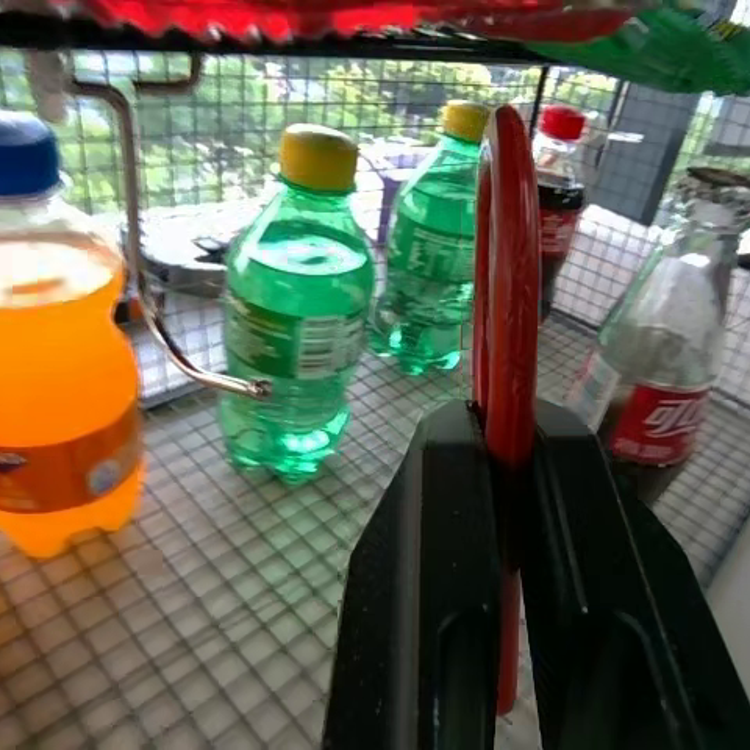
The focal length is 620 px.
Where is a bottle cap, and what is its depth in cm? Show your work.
Location: (317, 155)
Opposite edges: (280, 153), (355, 162)
Size in pixels = √((355 - 280)² + (162 - 153)²) = 76 px
Actual size ≈ 2.7 cm
Depth = focal length · actual size / size in pixels = 620 · 2.7 / 76 = 22.0 cm
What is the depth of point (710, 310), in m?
0.22
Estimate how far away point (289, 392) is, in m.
0.27
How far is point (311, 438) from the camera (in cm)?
29.3
